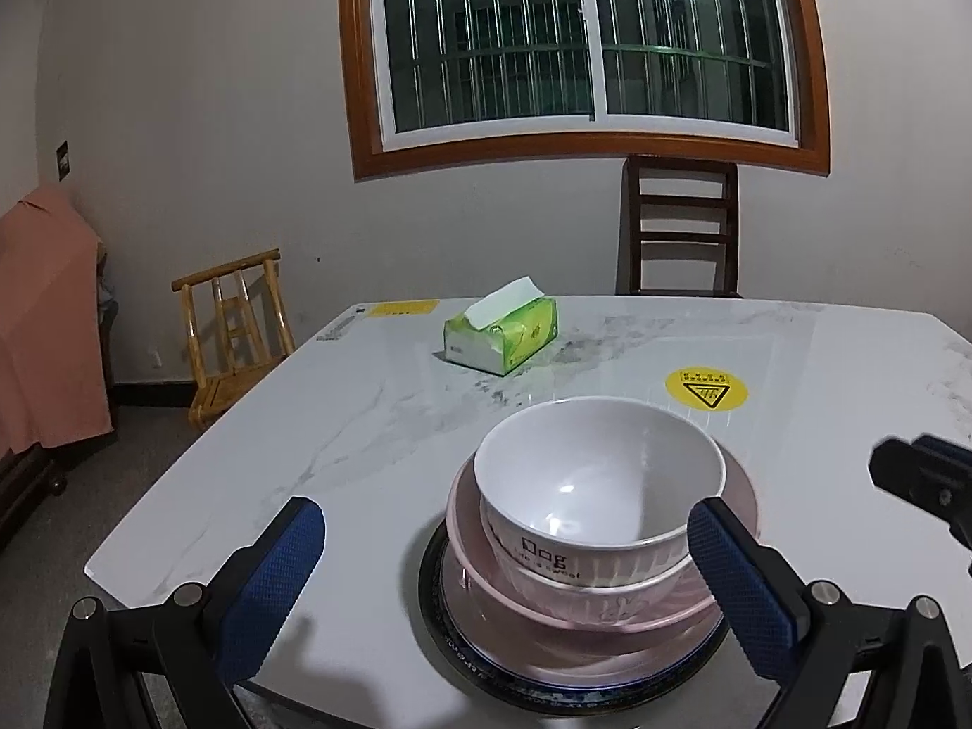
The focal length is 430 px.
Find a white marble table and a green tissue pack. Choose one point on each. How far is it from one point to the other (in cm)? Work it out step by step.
White marble table: at (825, 390), depth: about 41.9 cm
Green tissue pack: at (500, 334), depth: about 50.3 cm
Offset in the image plane: about 39.8 cm
Depth offset = 50.3 - 41.9 = 8.4 cm
Straight-line distance = sqrt(offset in the image plane^2 + depth offset^2) = sqrt(39.8^2 + 8.4^2) = 40.7 cm
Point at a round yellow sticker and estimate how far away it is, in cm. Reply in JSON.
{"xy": [705, 388], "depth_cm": 45.5}
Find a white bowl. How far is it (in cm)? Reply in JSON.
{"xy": [600, 461], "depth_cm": 23.4}
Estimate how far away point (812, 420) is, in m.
0.376
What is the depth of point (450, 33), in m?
1.122
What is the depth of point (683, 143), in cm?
105.1
